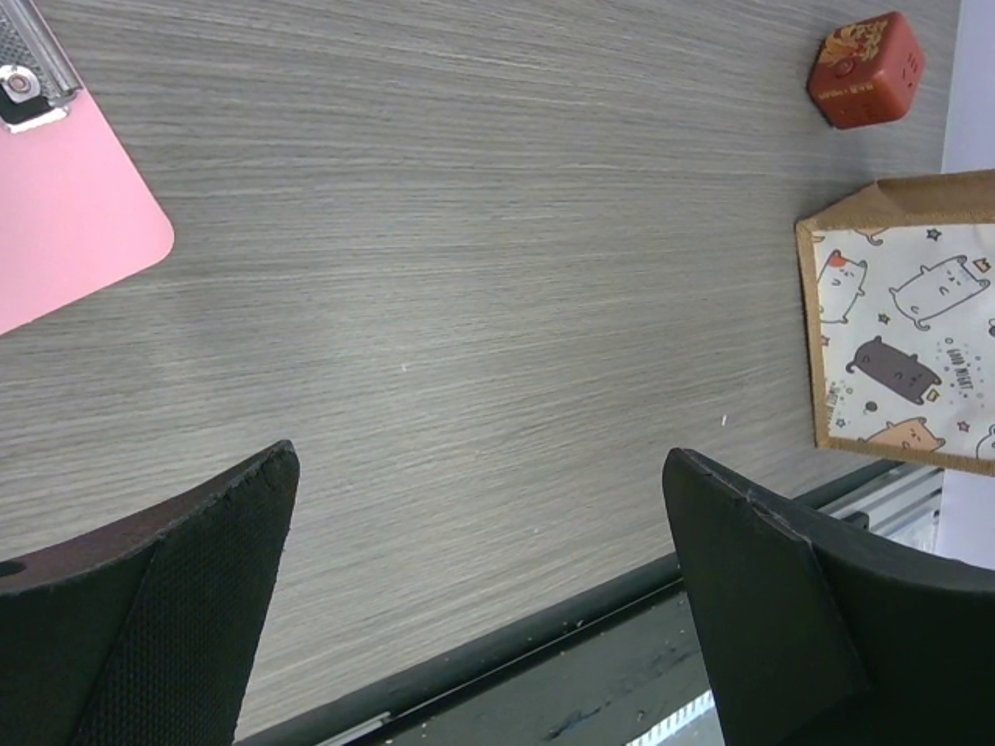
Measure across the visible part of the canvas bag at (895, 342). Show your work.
Real size ≈ 24.5 cm
Endpoints: (895, 179), (895, 457)
Size in the image = 457 − 179 = 278 px
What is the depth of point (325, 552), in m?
0.308
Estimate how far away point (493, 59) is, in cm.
32.0
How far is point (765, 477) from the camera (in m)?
0.530
